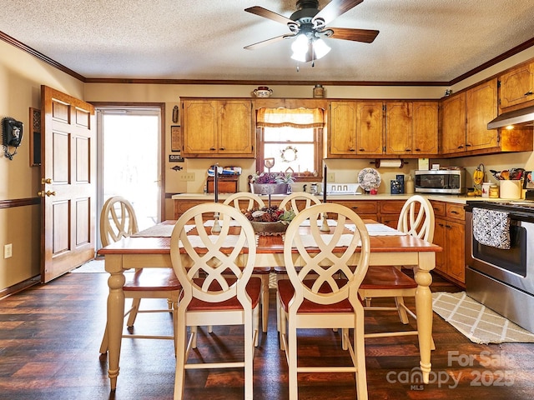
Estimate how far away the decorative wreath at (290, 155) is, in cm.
471.5
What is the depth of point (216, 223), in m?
2.031
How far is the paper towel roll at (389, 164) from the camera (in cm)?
462.1
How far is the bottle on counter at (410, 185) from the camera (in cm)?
463.7
